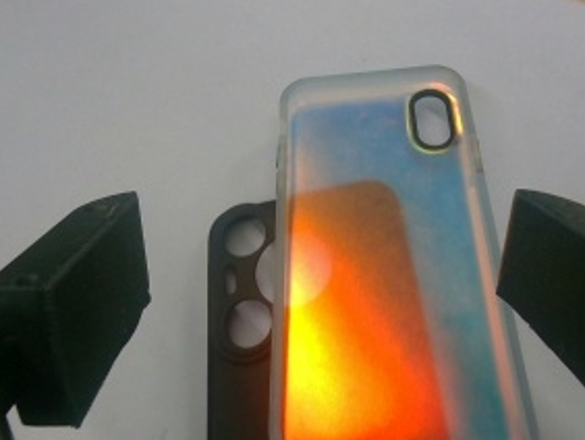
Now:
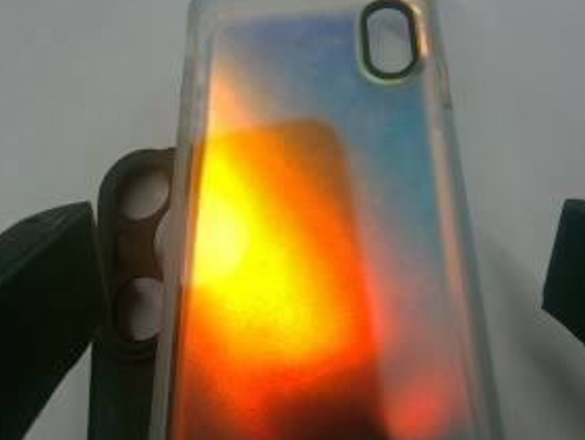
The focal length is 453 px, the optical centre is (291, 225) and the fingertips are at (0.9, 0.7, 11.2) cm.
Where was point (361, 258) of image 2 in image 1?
[418, 284]
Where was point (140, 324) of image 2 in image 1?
[243, 335]
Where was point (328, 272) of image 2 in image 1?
[393, 294]
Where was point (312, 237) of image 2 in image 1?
[379, 269]
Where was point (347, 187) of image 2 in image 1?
[405, 232]
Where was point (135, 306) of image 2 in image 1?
[240, 322]
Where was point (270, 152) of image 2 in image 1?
[345, 205]
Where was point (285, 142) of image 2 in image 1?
[355, 197]
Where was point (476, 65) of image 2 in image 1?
[501, 139]
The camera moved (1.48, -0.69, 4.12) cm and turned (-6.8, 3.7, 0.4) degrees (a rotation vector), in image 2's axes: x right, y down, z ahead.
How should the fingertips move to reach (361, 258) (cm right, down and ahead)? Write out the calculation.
Same point in image 1: (418, 284)
Lens distortion: small
Without the rotation = (418, 284) rotated by (6.8, -3.7, -0.4) degrees = (386, 229)
Disparity in y = 229 - 258 = -29 px
Pixels from centre = 229 - 225 = 4 px
Depth = (focal length * move down - pixels from centre * move ahead) / disparity = (453 * (-0.69) - 4 * 4.12) / (-29) = (-312.57 - 16.48) / (-29) = -329.05 / (-29) = 11.3 cm
Right of the camera = (x - centre x) * depth / focal length = (361 - 291) * 11.3 / 453 = 1.7 cm
Down from the camera = (y - centre y) * depth / focal length = (258 - 225) * 11.3 / 453 = 0.8 cm
Offset = (right, down, depth) - fingertips = (1.7, 0.8, 11.3) - (0.9, 0.7, 11.2) = (0.8, 0.1, 0.1) cm
Between the fingers? yes
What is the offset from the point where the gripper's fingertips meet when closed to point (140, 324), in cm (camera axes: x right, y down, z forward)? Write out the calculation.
Same point in image 1: (243, 335)
Lens distortion: small
Without the rotation = (243, 335) rotated by (6.8, -3.7, -0.4) degrees = (215, 281)
Disparity in x = 215 - 140 = 75 px
Pixels from centre = 215 - 291 = -76 px
Depth = (focal length * move right - pixels from centre * move ahead) / disparity = (453 * 1.48 - (-76) * 4.12) / 75 = (670.44 - (-313.12)) / 75 = 983.56 / 75 = 13.1 cm
Right of the camera = (x - centre x) * depth / focal length = (140 - 291) * 13.1 / 453 = -4.4 cm
Down from the camera = (y - centre y) * depth / focal length = (324 - 225) * 13.1 / 453 = 2.9 cm
Offset = (right, down, depth) - fingertips = (-4.4, 2.9, 13.1) - (0.9, 0.7, 11.2) = (-5.3, 2.2, 1.9) cm
Between the fingers? no
